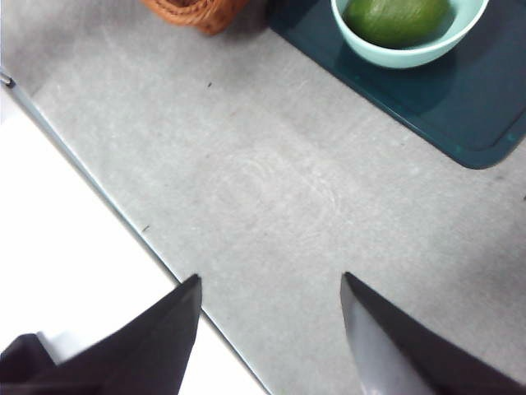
Question: Going by the photo, to move the bowl at pixel column 424, row 55 to where the basket at pixel column 210, row 16 is, would you go right or left?
(1) left (2) right
Answer: 1

Question: Please say whether the dark tray at pixel column 463, row 100 appears left or right of the basket at pixel column 210, row 16 in the photo.
(1) right (2) left
Answer: 1

Question: For reaching the basket at pixel column 210, row 16, does the dark tray at pixel column 463, row 100 go up or down in the picture?
(1) down (2) up
Answer: 2

